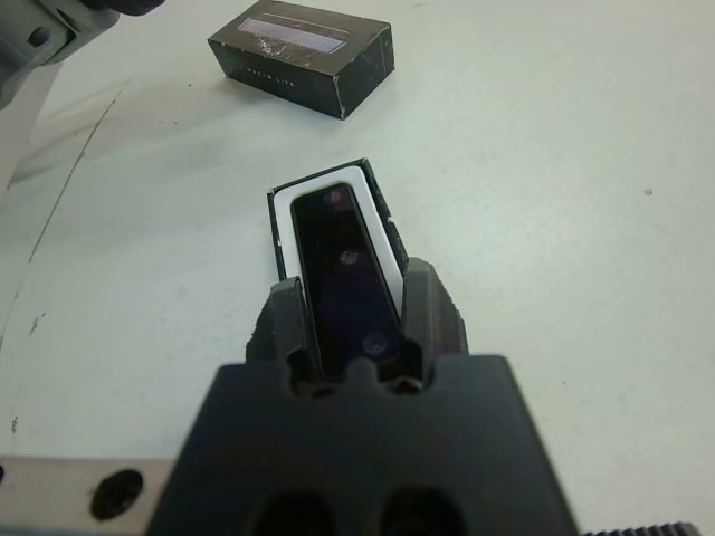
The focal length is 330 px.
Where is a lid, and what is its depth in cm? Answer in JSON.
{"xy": [302, 56], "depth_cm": 17.9}
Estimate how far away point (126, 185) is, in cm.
19.1
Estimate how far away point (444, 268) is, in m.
0.136
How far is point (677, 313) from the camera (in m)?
0.115
